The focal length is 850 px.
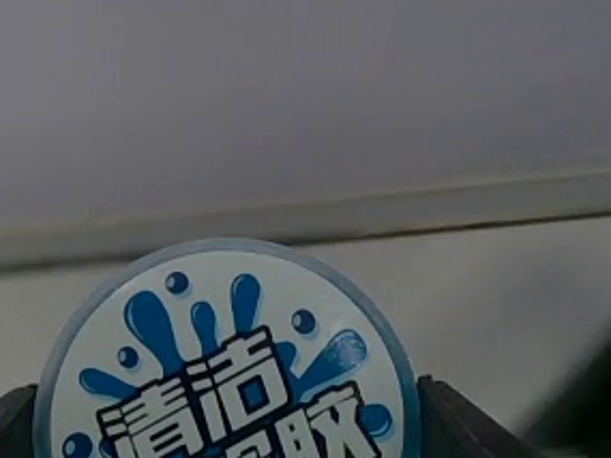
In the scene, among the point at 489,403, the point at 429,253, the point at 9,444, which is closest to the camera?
the point at 9,444

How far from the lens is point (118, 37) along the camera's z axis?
40.3 centimetres

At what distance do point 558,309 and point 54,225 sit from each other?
0.31 m

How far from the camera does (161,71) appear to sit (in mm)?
426

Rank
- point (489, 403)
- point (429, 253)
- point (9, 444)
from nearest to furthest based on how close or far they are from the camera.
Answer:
1. point (9, 444)
2. point (489, 403)
3. point (429, 253)

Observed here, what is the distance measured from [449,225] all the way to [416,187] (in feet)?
0.11

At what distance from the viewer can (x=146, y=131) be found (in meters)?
0.47

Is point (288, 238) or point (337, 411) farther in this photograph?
point (288, 238)

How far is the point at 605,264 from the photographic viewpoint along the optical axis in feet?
1.59

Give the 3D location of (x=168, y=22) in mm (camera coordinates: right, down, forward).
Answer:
(-64, -95, 397)

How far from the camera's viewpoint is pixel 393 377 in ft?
0.45

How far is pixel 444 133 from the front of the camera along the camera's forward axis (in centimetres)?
48.9

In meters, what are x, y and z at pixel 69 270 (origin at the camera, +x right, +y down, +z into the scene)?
(-0.145, 0.026, 0.515)

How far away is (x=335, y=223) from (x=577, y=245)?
14.1 centimetres

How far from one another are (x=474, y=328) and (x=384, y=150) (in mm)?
114

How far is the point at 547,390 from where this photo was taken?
17.73 inches

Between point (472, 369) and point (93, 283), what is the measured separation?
0.745 feet

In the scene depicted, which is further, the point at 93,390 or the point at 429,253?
the point at 429,253

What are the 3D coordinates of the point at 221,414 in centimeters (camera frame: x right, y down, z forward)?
(-1.3, 3.0, 13.3)

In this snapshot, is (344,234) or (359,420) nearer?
(359,420)

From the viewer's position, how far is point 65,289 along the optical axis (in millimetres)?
504

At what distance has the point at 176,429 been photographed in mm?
132
